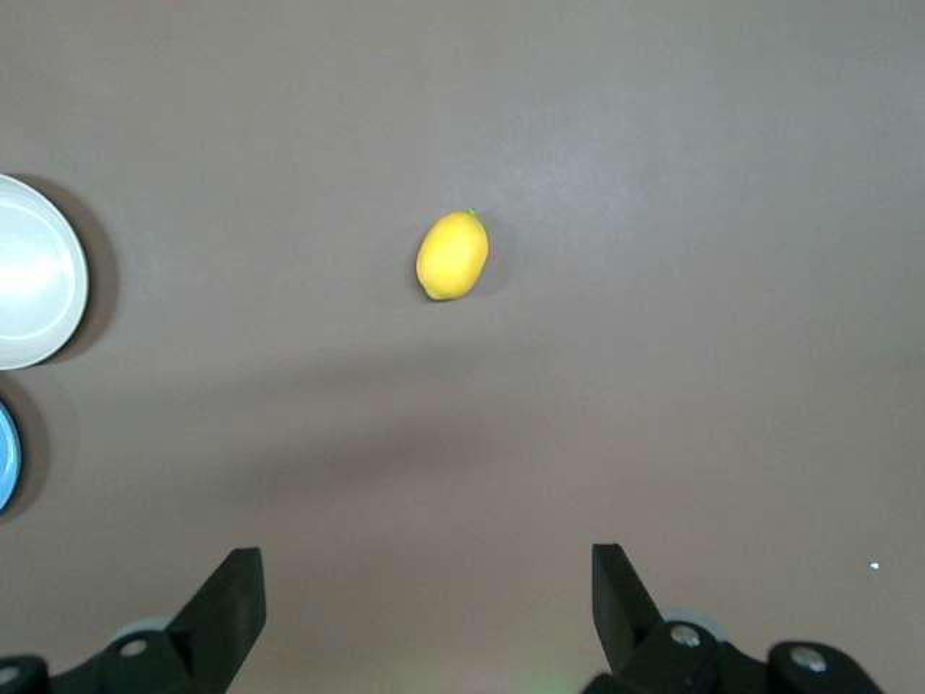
- Before grasping the yellow lemon, what lateral and vertical alignment move is needed?
[A] right: 0.2 centimeters, down: 10.2 centimeters
[B] right: 0.2 centimeters, up: 10.2 centimeters
- [B]
- remaining gripper advance to the yellow lemon?
[A] 36.4 centimeters
[B] 19.1 centimeters
- [A]
